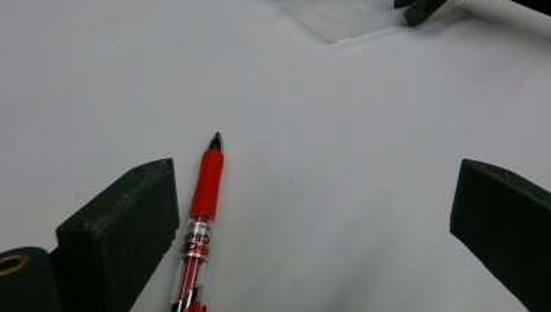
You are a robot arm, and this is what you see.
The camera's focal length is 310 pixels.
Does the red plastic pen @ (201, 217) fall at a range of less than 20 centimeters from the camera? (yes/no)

yes

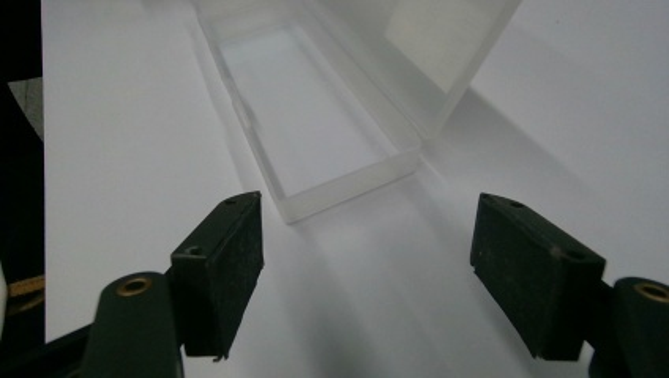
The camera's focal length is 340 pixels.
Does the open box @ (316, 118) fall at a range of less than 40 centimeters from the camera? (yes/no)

yes

